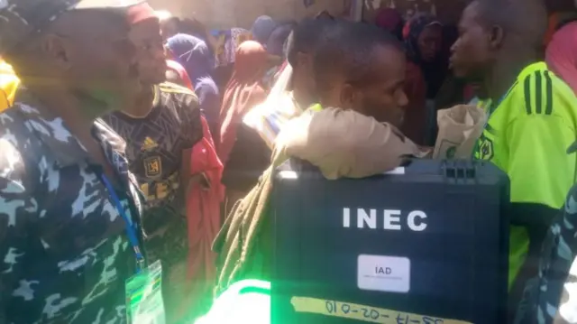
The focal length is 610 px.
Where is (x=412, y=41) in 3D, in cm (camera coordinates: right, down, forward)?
(44, -42, 215)

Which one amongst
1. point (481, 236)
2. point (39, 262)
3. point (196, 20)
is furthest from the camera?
point (196, 20)

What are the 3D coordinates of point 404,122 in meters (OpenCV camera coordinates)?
(0.27, -0.09, 1.40)

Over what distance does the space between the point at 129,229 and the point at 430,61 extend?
1333mm

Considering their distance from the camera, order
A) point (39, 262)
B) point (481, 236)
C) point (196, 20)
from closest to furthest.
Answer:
point (481, 236)
point (39, 262)
point (196, 20)

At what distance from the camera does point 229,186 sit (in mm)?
2111

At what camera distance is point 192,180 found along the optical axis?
7.36 feet

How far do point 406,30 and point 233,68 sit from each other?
2.17ft

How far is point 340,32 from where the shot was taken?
4.80 ft

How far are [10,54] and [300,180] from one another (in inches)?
22.7

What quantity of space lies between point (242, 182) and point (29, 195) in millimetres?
1011

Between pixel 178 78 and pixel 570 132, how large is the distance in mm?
1412

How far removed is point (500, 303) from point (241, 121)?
51.5 inches

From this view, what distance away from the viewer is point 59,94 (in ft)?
3.73

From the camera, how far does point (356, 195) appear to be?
0.92 metres

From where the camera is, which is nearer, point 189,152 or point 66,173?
point 66,173

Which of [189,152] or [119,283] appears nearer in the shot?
[119,283]

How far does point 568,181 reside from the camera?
1299 mm

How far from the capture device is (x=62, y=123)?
111 centimetres

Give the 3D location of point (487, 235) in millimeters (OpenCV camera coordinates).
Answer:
(284, 104, 872)

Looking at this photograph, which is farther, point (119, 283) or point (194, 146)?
point (194, 146)

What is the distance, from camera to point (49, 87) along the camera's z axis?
44.5 inches

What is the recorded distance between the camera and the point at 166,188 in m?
2.02
